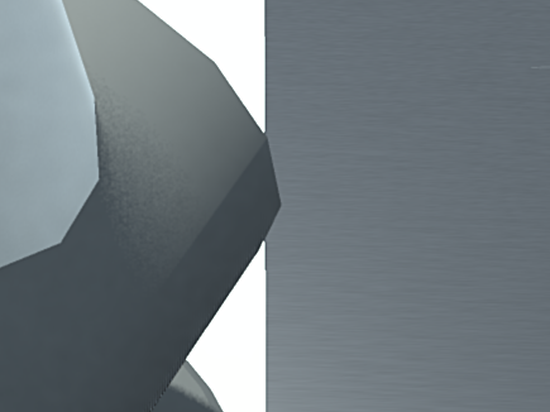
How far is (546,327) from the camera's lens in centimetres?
53.7

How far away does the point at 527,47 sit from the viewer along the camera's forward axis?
24.49 inches

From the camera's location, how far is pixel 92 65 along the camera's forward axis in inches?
13.32

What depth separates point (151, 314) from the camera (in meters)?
0.335
